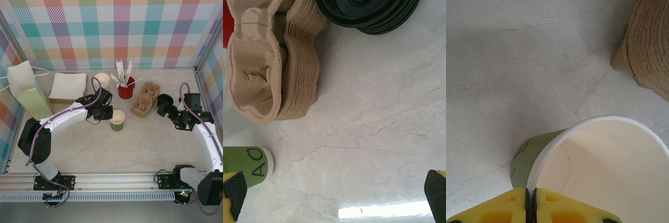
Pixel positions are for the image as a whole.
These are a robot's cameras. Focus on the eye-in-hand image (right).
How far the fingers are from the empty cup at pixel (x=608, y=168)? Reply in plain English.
Right now, the empty cup at pixel (x=608, y=168) is 3.0in from the gripper tips.
